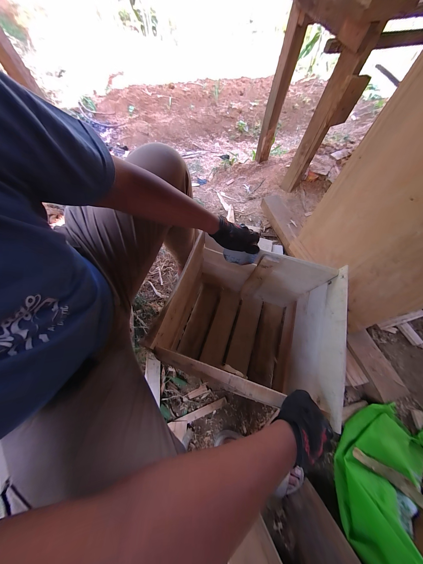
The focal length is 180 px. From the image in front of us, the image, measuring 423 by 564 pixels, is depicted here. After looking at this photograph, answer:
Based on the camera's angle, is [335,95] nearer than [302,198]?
Yes

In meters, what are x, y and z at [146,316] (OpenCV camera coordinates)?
(-0.280, 0.149, 0.765)

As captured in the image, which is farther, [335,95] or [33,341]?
[335,95]

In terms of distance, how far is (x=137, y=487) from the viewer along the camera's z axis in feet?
0.624

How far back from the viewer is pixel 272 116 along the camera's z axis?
3.861ft

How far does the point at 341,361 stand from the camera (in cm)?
38.9

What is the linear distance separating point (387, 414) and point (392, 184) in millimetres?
749

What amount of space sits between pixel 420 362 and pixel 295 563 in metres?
0.834

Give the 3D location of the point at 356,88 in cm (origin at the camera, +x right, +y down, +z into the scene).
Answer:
(61.7, -82.4, 75.5)

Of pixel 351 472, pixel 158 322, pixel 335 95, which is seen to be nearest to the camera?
pixel 158 322

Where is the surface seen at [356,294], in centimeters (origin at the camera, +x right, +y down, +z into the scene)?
(54.2, 4.5, 66.3)

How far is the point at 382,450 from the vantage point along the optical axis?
58.3cm

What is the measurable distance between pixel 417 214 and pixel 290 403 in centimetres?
53.9

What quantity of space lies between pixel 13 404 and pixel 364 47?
139.1 centimetres

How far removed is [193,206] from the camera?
41.3 centimetres

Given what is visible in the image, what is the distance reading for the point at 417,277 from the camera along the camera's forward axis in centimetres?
47.3

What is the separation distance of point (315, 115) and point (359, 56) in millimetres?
228

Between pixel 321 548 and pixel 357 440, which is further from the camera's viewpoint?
pixel 357 440

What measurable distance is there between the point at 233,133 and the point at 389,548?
307.7cm

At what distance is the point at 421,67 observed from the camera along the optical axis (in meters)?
0.363

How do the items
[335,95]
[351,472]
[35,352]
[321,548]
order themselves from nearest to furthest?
1. [35,352]
2. [321,548]
3. [351,472]
4. [335,95]

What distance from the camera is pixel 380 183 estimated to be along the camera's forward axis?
18.93 inches

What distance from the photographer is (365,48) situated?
2.263 ft
